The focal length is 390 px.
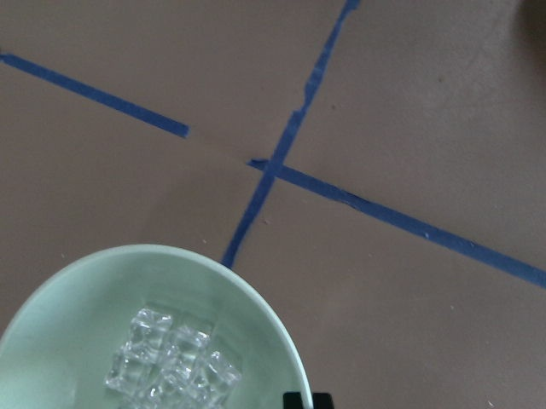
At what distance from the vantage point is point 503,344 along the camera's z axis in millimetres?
242

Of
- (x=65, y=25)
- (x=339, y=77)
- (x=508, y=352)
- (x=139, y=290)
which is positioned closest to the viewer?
(x=139, y=290)

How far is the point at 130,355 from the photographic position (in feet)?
0.683

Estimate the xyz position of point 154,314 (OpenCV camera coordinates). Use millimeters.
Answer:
(-63, 59, 209)

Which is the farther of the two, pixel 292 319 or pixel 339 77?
pixel 339 77

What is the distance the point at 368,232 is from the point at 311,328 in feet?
0.245

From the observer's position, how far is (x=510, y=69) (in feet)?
0.876

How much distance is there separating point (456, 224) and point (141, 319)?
0.201 meters

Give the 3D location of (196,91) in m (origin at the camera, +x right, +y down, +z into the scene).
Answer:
(-0.059, -0.086, 0.302)

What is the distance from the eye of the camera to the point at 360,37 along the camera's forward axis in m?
0.288

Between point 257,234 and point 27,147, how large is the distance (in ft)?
0.669

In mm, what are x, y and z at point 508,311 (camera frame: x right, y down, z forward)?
(146, 67, 245)

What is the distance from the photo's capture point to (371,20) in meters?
0.288

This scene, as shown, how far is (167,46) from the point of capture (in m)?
0.313

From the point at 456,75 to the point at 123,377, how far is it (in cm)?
28.1

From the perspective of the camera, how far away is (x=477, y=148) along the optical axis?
0.262m

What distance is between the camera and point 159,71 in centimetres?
31.1

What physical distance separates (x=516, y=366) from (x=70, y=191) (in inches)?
13.08

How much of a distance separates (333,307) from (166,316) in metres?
0.110

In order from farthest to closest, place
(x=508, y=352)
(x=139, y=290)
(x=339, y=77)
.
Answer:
1. (x=339, y=77)
2. (x=508, y=352)
3. (x=139, y=290)

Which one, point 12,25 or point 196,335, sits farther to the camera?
point 12,25

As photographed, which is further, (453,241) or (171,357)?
(453,241)

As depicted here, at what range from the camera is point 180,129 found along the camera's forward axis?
0.983ft
